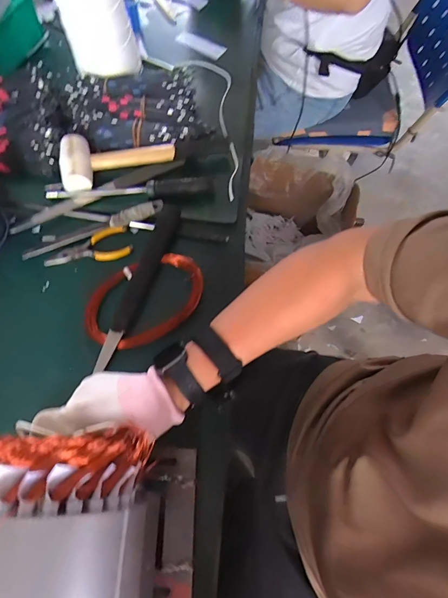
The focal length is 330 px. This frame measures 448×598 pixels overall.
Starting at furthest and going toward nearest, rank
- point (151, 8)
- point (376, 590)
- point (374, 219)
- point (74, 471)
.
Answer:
point (374, 219) → point (151, 8) → point (376, 590) → point (74, 471)

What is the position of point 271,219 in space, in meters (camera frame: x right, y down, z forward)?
(0.162, -0.269, 1.125)

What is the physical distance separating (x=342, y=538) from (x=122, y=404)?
0.810 feet

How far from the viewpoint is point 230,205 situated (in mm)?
514

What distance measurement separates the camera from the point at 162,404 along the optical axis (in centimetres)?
32.0

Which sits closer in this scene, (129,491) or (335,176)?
(129,491)

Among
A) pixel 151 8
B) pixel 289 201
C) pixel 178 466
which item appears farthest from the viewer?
pixel 289 201

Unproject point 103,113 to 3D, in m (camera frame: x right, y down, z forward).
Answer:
(-0.195, -0.301, 0.541)

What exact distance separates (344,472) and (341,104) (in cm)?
99.4

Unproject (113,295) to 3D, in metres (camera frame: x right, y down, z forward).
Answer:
(-0.152, -0.005, 0.459)

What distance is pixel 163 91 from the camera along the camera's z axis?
590 mm

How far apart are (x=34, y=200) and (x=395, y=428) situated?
57.4cm

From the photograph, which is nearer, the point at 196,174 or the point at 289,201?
the point at 196,174

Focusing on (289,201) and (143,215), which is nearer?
(143,215)

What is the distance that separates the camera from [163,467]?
0.348 metres

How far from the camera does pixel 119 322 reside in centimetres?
43.0

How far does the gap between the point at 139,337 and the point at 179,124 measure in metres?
0.364

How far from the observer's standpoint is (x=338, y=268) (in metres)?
0.336

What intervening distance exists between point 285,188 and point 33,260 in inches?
29.86

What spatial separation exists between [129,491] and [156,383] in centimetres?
9.9

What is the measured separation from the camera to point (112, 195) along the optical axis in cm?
51.6

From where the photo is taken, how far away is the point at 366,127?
1.077 m

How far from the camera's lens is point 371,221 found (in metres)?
1.558
